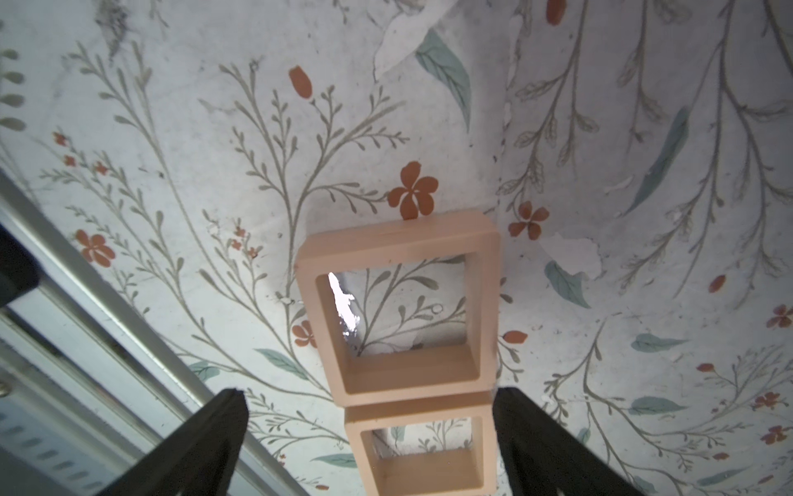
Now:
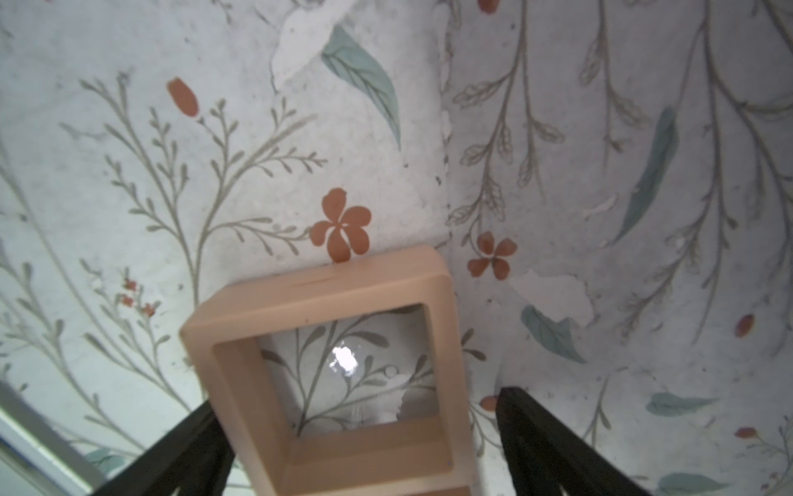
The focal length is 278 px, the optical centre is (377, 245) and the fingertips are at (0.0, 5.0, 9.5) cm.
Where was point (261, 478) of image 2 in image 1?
[337, 380]
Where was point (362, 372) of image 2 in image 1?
[415, 308]
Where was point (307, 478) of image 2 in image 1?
[366, 382]
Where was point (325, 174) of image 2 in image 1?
[406, 149]
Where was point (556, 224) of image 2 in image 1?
[582, 197]
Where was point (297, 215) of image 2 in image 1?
[380, 182]
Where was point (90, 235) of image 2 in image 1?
[212, 191]
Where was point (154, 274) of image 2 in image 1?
[260, 224]
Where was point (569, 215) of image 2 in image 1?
[593, 191]
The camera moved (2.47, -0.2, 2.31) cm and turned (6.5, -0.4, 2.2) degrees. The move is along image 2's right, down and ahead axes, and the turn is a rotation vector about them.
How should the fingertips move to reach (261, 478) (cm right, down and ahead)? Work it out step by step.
In image 1: (337, 380)
Lens distortion: small
Without the rotation = (337, 380) rotated by (-6.5, 0.4, -2.2) degrees = (343, 423)
Disparity in x = 343 - 261 = 82 px
Pixels from centre = 343 - 377 = -34 px
Depth = (focal length * move right - pixels from centre * move ahead) / disparity = (278 * 2.47 - (-34) * 2.31) / 82 = (686.66 - (-78.54)) / 82 = 765.2 / 82 = 9.3 cm
Right of the camera: about -3.9 cm
Down from the camera: about 7.4 cm
Offset = (right, down, depth) - fingertips = (-3.9, 7.4, 9.3) - (0.0, 5.0, 9.5) = (-3.9, 2.4, -0.2) cm
If I closed now, would that point be between the fingertips? no
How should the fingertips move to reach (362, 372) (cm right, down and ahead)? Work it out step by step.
In image 1: (415, 308)
Lens distortion: small
Without the rotation = (415, 308) rotated by (-6.5, 0.4, -2.2) degrees = (421, 341)
Disparity in x = 421 - 362 = 59 px
Pixels from centre = 421 - 377 = 44 px
Depth = (focal length * move right - pixels from centre * move ahead) / disparity = (278 * 2.47 - 44 * 2.31) / 59 = (686.66 - 101.64) / 59 = 585.02 / 59 = 9.9 cm
Right of the camera: about -0.5 cm
Down from the camera: about 4.3 cm
Offset = (right, down, depth) - fingertips = (-0.5, 4.3, 9.9) - (0.0, 5.0, 9.5) = (-0.5, -0.7, 0.4) cm
If I closed now, would that point be between the fingertips? maybe
